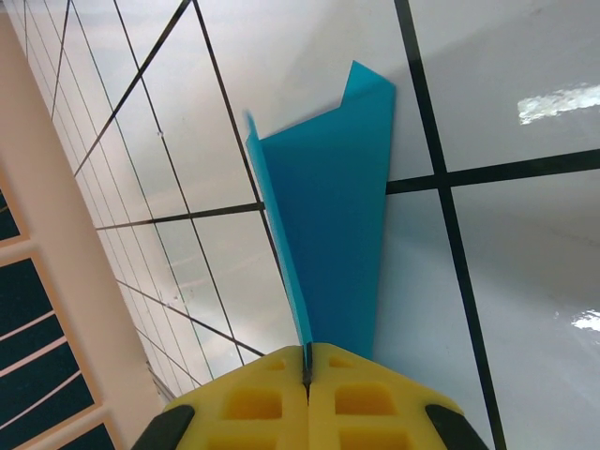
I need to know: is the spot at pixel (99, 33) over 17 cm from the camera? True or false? true
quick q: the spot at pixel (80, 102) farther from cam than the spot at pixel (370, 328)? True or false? true
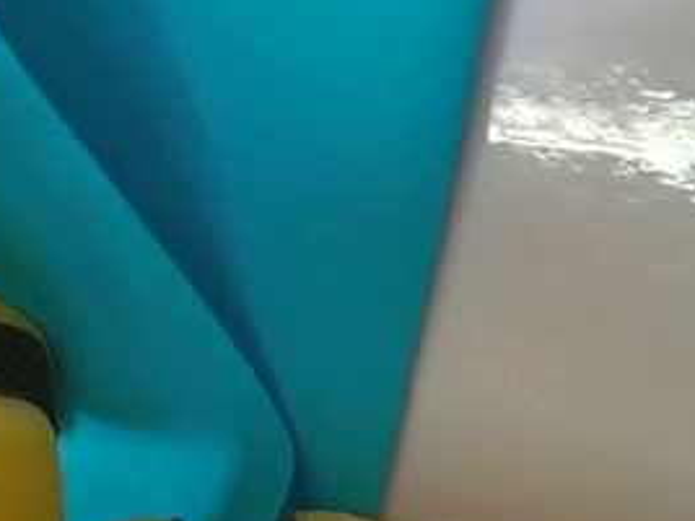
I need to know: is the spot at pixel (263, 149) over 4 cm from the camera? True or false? true
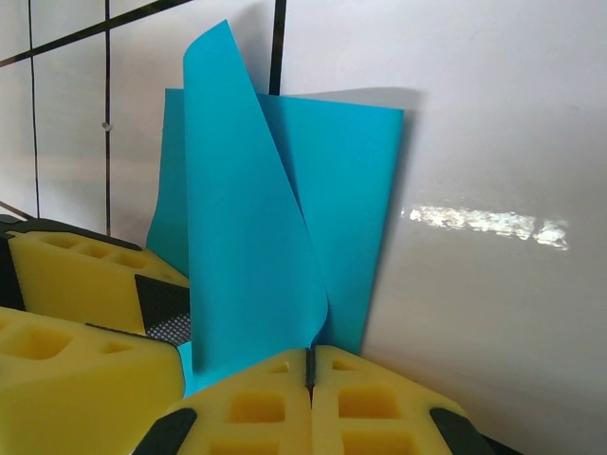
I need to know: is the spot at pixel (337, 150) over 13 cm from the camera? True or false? false
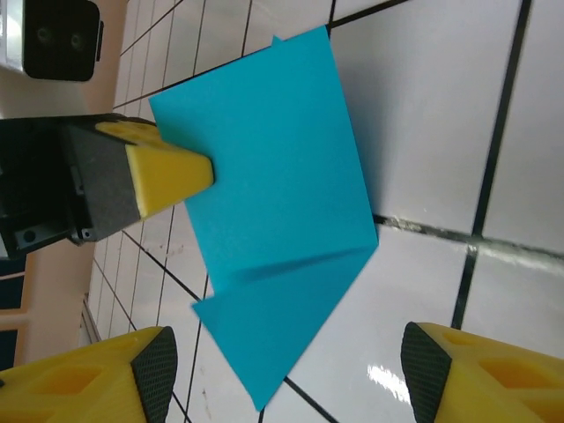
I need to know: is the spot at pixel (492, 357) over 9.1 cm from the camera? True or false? false
